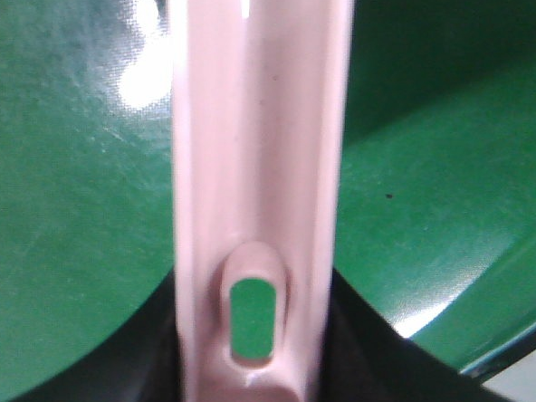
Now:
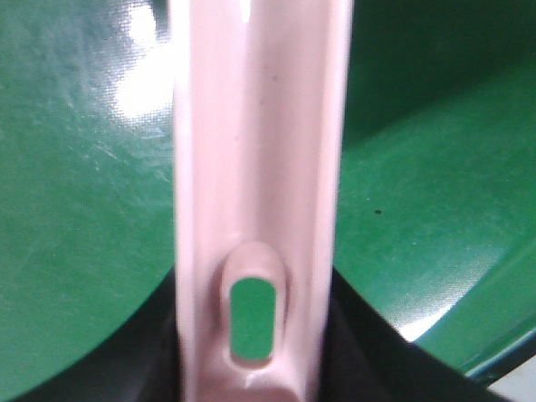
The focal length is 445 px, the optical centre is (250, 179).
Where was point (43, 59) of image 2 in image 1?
[49, 37]
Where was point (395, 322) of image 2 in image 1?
[403, 309]
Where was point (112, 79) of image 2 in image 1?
[119, 57]
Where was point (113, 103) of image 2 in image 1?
[119, 82]
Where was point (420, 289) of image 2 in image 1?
[430, 275]
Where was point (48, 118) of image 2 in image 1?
[54, 98]
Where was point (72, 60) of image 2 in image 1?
[79, 37]
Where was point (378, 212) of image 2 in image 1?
[390, 196]
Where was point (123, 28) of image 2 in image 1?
[129, 4]
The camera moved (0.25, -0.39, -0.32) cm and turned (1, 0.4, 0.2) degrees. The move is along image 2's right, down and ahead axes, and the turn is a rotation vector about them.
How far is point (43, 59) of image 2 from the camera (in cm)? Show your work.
Same point in image 1: (49, 37)
Lens distortion: small
Corrected for the turn = (49, 37) rotated by (-1, -0.4, -0.2) degrees = (46, 46)
Shift in y = 46 - 59 = -13 px
Pixels from centre = 46 - 179 = -133 px
Depth = (focal length * move down - pixels from centre * move ahead) / shift = (445 * (-0.39) - (-133) * (-0.32)) / (-13) = (-173.55 - 42.56) / (-13) = -216.11 / (-13) = 16.6 cm
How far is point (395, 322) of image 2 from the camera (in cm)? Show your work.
Same point in image 1: (403, 309)
Lens distortion: small
Corrected for the turn = (403, 309) rotated by (-1, -0.4, -0.2) degrees = (401, 317)
Shift in x = 401 - 395 = 6 px, too small to triangulate
Estimated depth ≈ 22.0 cm
